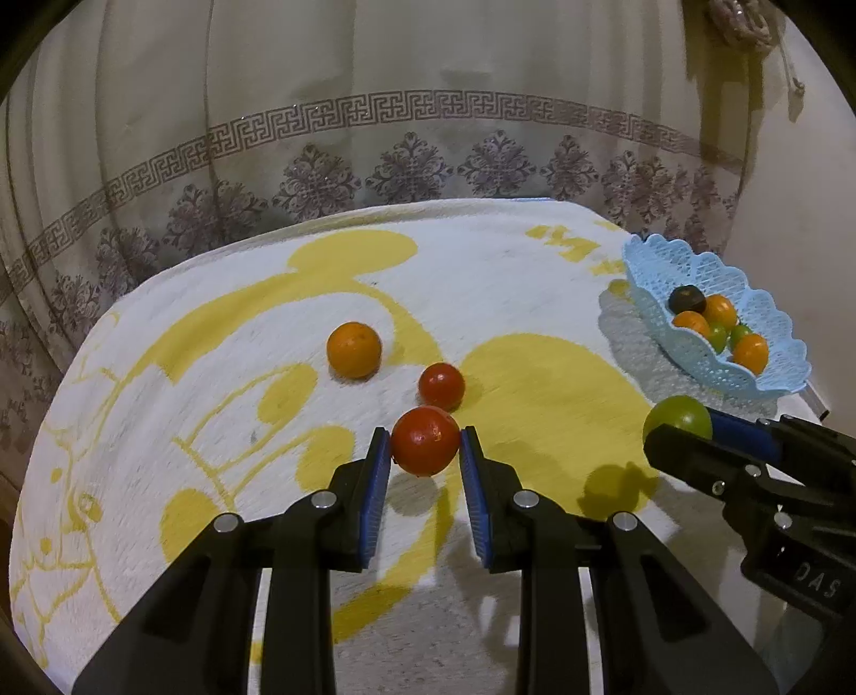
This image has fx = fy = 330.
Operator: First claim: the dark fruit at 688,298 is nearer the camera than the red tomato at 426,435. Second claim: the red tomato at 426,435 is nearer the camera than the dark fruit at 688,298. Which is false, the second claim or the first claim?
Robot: the first claim
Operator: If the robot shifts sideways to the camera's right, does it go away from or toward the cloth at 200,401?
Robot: away from
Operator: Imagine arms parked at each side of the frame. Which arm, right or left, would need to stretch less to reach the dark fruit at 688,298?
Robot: right
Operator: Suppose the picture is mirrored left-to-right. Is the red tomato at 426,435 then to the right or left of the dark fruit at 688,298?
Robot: right
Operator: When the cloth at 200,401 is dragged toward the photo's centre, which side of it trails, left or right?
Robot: left
